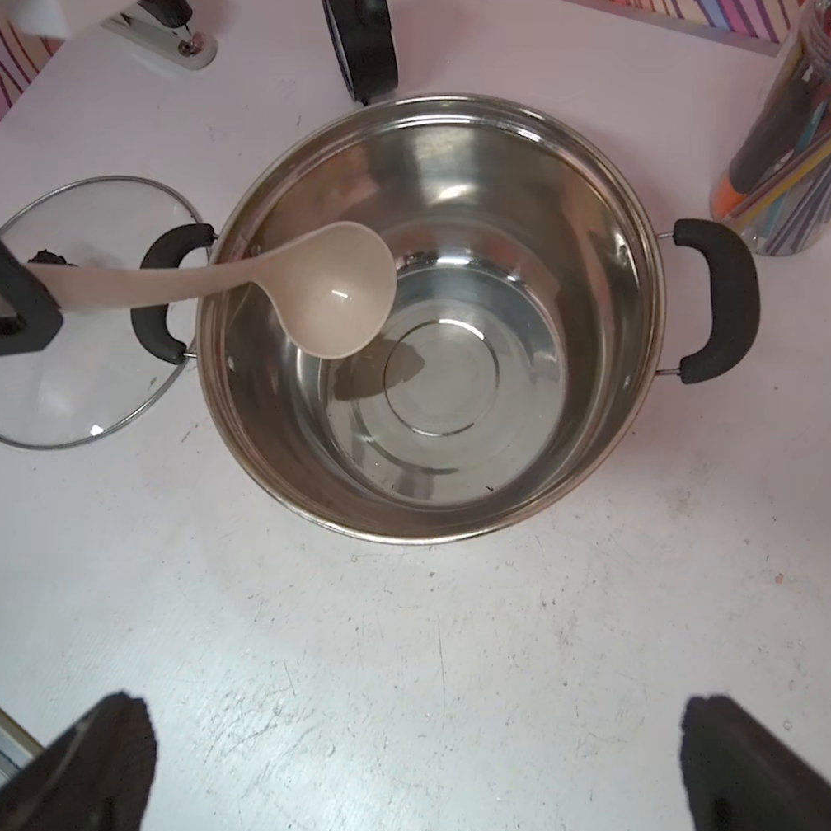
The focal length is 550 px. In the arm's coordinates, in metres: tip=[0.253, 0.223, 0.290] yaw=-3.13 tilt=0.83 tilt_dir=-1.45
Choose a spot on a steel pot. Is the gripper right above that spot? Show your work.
Steel pot: pixel (423, 440)
Where the gripper would land: (479, 663)
Error right in the picture ≈ -0.038 m
Error up in the picture ≈ 0.144 m
Picture right, in the arm's axes = (cos(yaw), sin(yaw)) = (cos(-3.13), sin(-3.13)) = (-1.000, -0.012)
Picture up, in the arm's axes = (-sin(yaw), cos(yaw)) = (0.012, -1.000)
Move = error right * picture right + error up * picture up = -0.038 * (-1.000, -0.012) + 0.144 * (0.012, -1.000) = (0.040, -0.144) m
New position = tip + move = (0.253, 0.223) + (0.040, -0.144) = (0.293, 0.079) m
Distance to move = sqrt(0.040^2 + (-0.144)^2) = 0.149 m
Lined up (within 0.02 m)? 0.149 >= 0.02, so no
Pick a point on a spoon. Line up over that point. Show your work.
Spoon: pixel (330, 275)
Where the gripper would land: (479, 663)
Error right in the picture ≈ -0.094 m
Error up in the picture ≈ 0.234 m
Picture right, in the arm's axes = (cos(yaw), sin(yaw)) = (cos(-3.13), sin(-3.13)) = (-1.000, -0.012)
Picture up, in the arm's axes = (-sin(yaw), cos(yaw)) = (0.012, -1.000)
Move = error right * picture right + error up * picture up = -0.094 * (-1.000, -0.012) + 0.234 * (0.012, -1.000) = (0.097, -0.233) m
New position = tip + move = (0.253, 0.223) + (0.097, -0.233) = (0.350, -0.010) m
Distance to move = sqrt(0.097^2 + (-0.233)^2) = 0.252 m
Lined up already (within 0.02 m)? 0.252 >= 0.02, so no
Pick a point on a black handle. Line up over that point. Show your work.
Black handle: pixel (736, 293)
Where the gripper would land: (479, 663)
Error right in the picture ≈ 0.139 m
Error up in the picture ≈ 0.167 m
Picture right, in the arm's axes = (cos(yaw), sin(yaw)) = (cos(-3.13), sin(-3.13)) = (-1.000, -0.012)
Picture up, in the arm's axes = (-sin(yaw), cos(yaw)) = (0.012, -1.000)
Move = error right * picture right + error up * picture up = 0.139 * (-1.000, -0.012) + 0.167 * (0.012, -1.000) = (-0.137, -0.169) m
New position = tip + move = (0.253, 0.223) + (-0.137, -0.169) = (0.116, 0.054) m
Distance to move = sqrt((-0.137)^2 + (-0.169)^2) = 0.218 m
Lined up already (within 0.02 m)? 0.218 >= 0.02, so no
